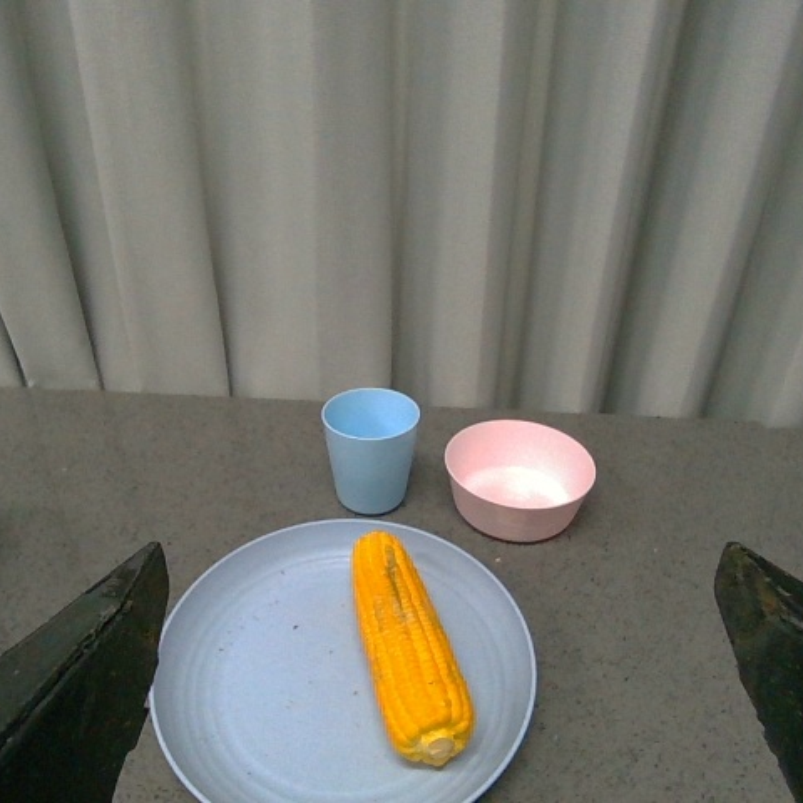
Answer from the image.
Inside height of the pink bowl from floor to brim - 1.7 in
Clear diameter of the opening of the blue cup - 3.0 in
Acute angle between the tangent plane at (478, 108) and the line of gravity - 1°
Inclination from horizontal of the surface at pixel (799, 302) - 89°
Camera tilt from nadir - 60°
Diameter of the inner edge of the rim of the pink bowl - 4.5 in
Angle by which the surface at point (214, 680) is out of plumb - 76°
